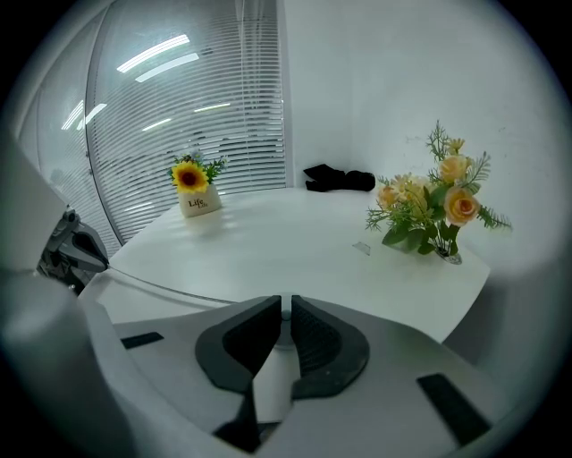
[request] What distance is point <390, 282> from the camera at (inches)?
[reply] 5.2
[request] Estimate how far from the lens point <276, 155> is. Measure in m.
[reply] 0.533
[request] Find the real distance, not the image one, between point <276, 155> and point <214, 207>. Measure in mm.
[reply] 345
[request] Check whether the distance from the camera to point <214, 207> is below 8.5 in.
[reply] no
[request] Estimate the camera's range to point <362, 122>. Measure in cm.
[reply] 42.3
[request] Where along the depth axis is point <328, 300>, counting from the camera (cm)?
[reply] 12.6
